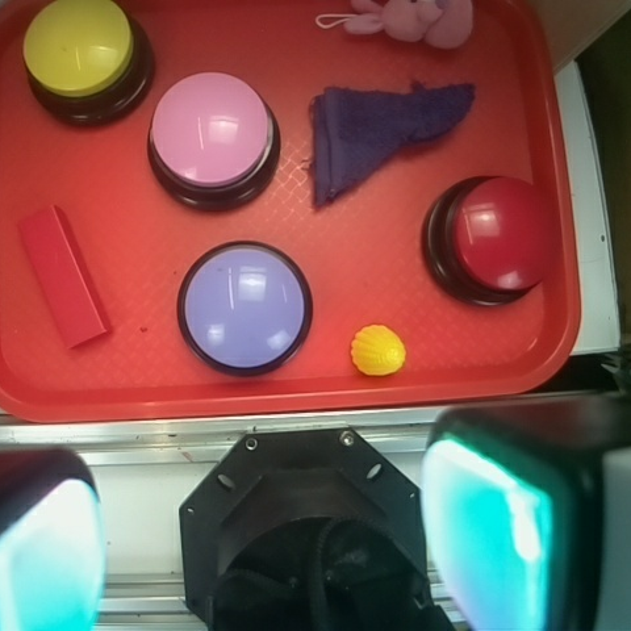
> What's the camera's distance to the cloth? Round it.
28 centimetres.
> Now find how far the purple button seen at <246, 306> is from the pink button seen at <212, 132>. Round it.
11 centimetres.
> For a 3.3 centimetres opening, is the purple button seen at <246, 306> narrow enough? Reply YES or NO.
NO.
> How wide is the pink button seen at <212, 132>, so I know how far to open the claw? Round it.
8 centimetres.
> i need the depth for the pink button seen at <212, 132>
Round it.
27 centimetres.
